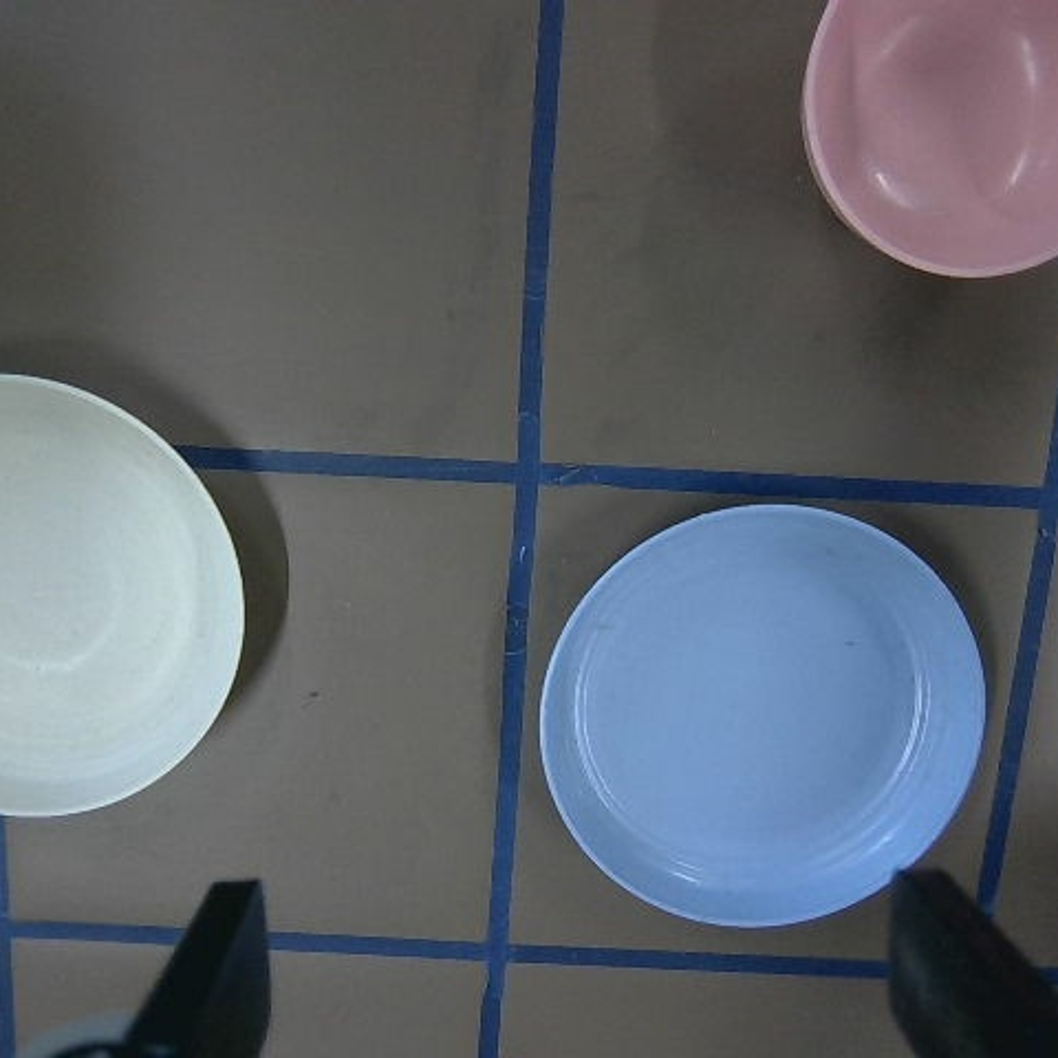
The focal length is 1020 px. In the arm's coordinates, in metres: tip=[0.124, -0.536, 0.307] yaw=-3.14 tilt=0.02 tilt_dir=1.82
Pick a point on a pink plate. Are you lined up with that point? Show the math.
Pink plate: at (979, 131)
Going straight down, the gripper lands at: (524, 573)
Offset right in the image ≈ 0.189 m
Offset up in the image ≈ 0.185 m
Image right, in the arm's axes = (cos(yaw), sin(yaw)) = (cos(-3.14), sin(-3.14)) = (-1.000, -0.002)
Image up, in the arm's axes = (-sin(yaw), cos(yaw)) = (0.002, -1.000)
Move = offset right * image right + offset up * image up = 0.189 * (-1.000, -0.002) + 0.185 * (0.002, -1.000) = (-0.189, -0.185) m
Target = tip + move = (0.124, -0.536) + (-0.189, -0.185) = (-0.065, -0.721) m
Length of the move = sqrt((-0.189)^2 + (-0.185)^2) = 0.264 m
Lined up (within 0.02 m)? 0.264 >= 0.02, so no
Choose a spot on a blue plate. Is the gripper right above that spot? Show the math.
Blue plate: at (763, 704)
Going straight down, the gripper lands at: (524, 573)
Offset right in the image ≈ 0.110 m
Offset up in the image ≈ -0.064 m
Image right, in the arm's axes = (cos(yaw), sin(yaw)) = (cos(-3.14), sin(-3.14)) = (-1.000, -0.002)
Image up, in the arm's axes = (-sin(yaw), cos(yaw)) = (0.002, -1.000)
Move = offset right * image right + offset up * image up = 0.110 * (-1.000, -0.002) + (-0.064) * (0.002, -1.000) = (-0.110, 0.064) m
Target = tip + move = (0.124, -0.536) + (-0.110, 0.064) = (0.014, -0.472) m
Length of the move = sqrt((-0.110)^2 + 0.064^2) = 0.127 m
Lined up (within 0.02 m)? 0.127 >= 0.02, so no
